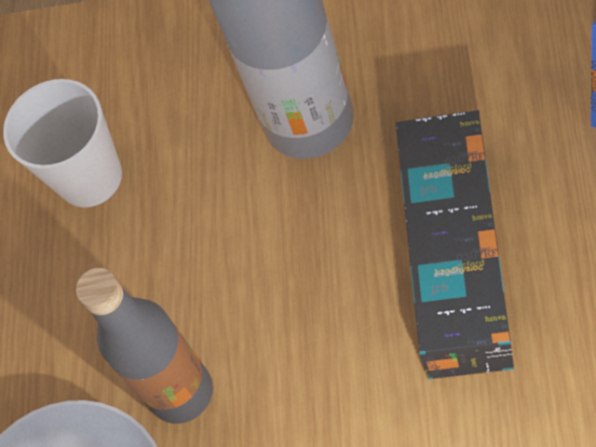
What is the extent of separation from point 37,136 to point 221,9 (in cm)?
28.0

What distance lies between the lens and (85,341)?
121.5 centimetres

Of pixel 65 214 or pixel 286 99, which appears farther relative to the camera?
pixel 65 214

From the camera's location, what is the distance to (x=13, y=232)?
4.199 feet

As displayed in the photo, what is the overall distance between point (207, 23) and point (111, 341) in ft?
1.434

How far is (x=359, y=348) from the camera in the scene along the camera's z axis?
1.162 metres

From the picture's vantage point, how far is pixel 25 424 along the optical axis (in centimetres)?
113.4

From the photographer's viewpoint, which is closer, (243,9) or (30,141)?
(243,9)

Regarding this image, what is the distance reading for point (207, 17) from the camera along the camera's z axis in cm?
134.8

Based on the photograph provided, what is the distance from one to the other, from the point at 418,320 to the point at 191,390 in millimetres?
199

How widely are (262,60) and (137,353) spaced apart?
0.264m

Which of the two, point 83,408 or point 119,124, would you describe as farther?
point 119,124

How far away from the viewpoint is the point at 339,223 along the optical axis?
1.219 metres

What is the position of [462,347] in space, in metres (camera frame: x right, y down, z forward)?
(0.132, 0.100, 1.076)

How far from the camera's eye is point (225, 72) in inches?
51.77

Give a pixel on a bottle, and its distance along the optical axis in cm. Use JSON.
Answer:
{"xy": [146, 349], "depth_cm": 103.1}

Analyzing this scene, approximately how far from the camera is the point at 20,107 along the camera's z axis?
122.1 cm

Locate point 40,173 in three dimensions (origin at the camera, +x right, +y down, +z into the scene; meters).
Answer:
(-0.229, -0.044, 1.196)
